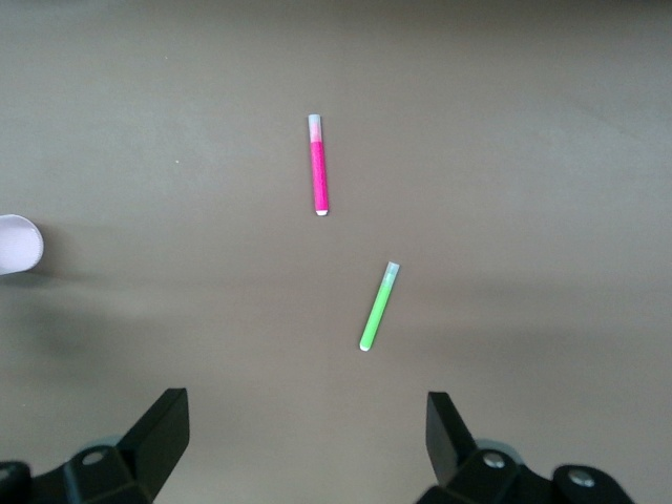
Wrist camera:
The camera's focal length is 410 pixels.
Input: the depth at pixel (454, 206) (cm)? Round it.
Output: Pixel (454, 206) sits about 55 cm away.
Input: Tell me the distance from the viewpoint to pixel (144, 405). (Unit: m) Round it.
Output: 0.60 m or so.
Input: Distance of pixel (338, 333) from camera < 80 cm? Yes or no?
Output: yes
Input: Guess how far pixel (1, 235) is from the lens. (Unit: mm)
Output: 528 mm.
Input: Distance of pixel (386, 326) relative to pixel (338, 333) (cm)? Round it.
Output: It's about 7 cm.
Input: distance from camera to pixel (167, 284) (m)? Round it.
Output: Around 0.58 m.
